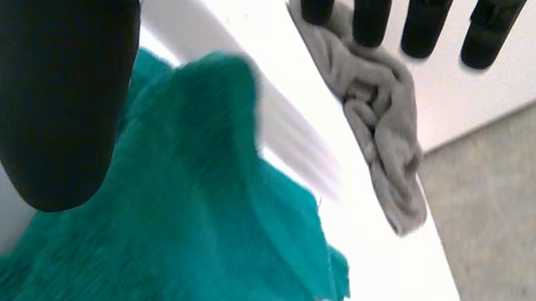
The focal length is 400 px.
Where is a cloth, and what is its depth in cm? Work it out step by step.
Location: (371, 82)
Edges: (345, 115), (412, 83)
Size in the image = √((412 − 345)² + (115 − 83)²) = 74 px
Real size ≈ 9.3 cm
Depth = focal length × real size ÷ size in the image = 400 × 9.3 ÷ 74 = 50.3 cm
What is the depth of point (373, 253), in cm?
37.9
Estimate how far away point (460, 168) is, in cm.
83.0
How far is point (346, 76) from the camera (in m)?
0.49
